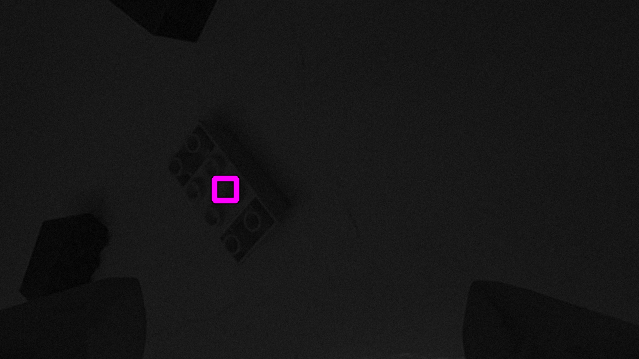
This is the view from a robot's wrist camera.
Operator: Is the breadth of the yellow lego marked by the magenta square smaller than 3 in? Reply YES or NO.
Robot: YES
